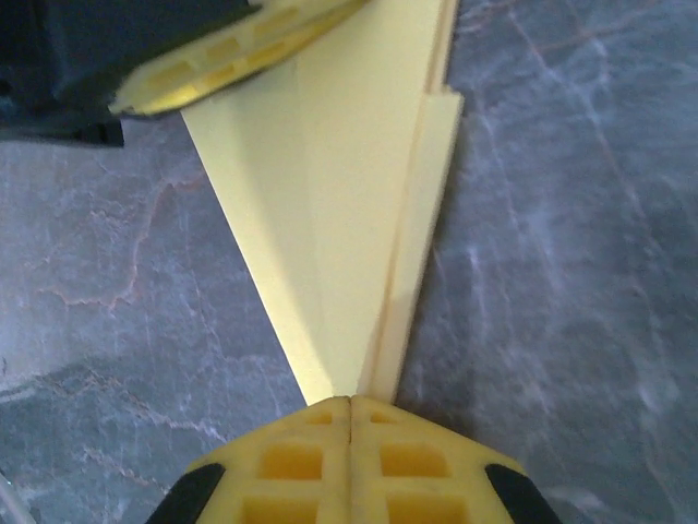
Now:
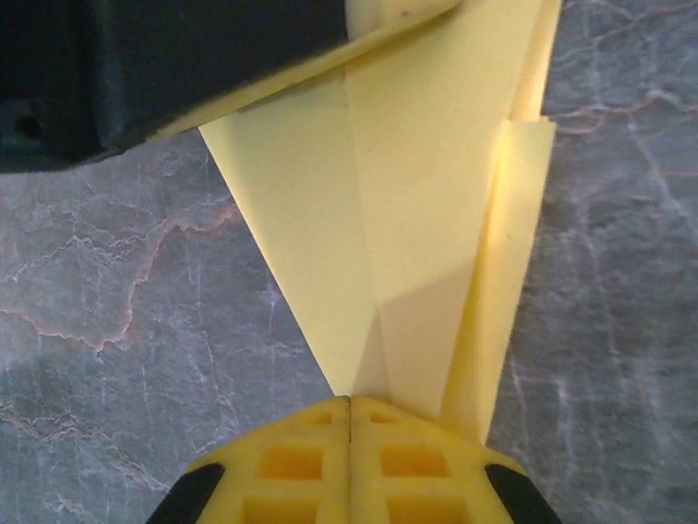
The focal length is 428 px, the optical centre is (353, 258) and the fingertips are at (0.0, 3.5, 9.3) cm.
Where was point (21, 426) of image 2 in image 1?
[54, 389]
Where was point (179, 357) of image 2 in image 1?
[173, 299]
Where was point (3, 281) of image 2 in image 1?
[39, 264]
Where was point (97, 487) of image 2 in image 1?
[113, 431]
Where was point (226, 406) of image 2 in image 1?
[211, 334]
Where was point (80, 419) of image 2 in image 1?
[98, 373]
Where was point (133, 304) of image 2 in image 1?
[137, 260]
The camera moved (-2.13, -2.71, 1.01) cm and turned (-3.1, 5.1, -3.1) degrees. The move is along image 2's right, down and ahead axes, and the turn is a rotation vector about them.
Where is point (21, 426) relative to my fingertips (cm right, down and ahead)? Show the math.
Match in image 1: (54, 389)
Lens distortion: small
Without the rotation = (54, 389) rotated by (3.1, -5.1, 3.1) degrees = (-8, 354)
Shift in y = 354 - 426 = -72 px
Pixels from centre = 354 - 258 = 96 px
Depth = (focal length * move down - pixels from centre * move ahead) / shift = (428 * (-2.71) - 96 * 1.01) / (-72) = (-1159.88 - 96.96) / (-72) = -1256.84 / (-72) = 17.5 cm
Right of the camera ~ -13.8 cm
Down from the camera ~ 6.9 cm
From the fingertips = (right, down, depth) - fingertips = (-13.8, 6.9, 17.5) - (0.0, 3.5, 9.3) = (-13.8, 3.4, 8.2) cm
Between the fingers? no
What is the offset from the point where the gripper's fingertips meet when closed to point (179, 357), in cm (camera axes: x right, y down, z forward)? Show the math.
Match in image 1: (173, 299)
Lens distortion: small
Without the rotation = (173, 299) rotated by (3.1, -5.1, 3.1) degrees = (126, 266)
Shift in y = 266 - 357 = -91 px
Pixels from centre = 266 - 258 = 8 px
Depth = (focal length * move down - pixels from centre * move ahead) / shift = (428 * (-2.71) - 8 * 1.01) / (-91) = (-1159.88 - 8.08) / (-91) = -1167.96 / (-91) = 12.8 cm
Right of the camera = (x - centre x) * depth / focal length = (179 - 353) * 12.8 / 428 = -5.2 cm
Down from the camera = (y - centre y) * depth / focal length = (357 - 258) * 12.8 / 428 = 3.0 cm
From the fingertips = (right, down, depth) - fingertips = (-5.2, 3.0, 12.8) - (0.0, 3.5, 9.3) = (-5.2, -0.5, 3.5) cm
Between the fingers? no
